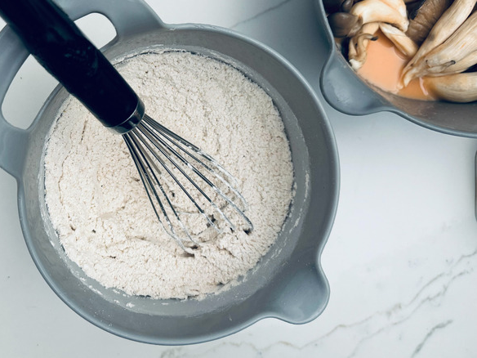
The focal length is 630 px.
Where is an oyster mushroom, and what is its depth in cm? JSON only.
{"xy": [449, 53], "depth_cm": 40.0}
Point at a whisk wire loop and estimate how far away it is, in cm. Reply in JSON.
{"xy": [175, 162], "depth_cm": 40.3}
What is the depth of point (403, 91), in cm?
42.0
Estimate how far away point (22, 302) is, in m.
0.431
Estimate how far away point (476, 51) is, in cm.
40.4
